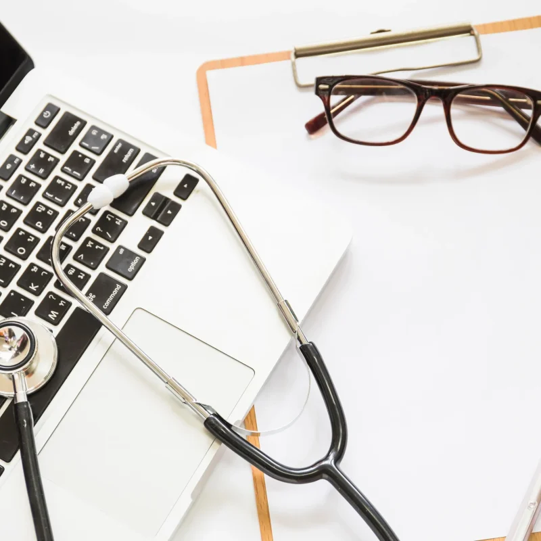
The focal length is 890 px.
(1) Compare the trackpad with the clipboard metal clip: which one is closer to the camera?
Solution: trackpad
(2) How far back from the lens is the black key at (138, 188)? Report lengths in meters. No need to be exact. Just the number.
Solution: 0.51
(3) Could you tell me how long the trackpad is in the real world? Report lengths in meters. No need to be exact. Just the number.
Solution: 0.10
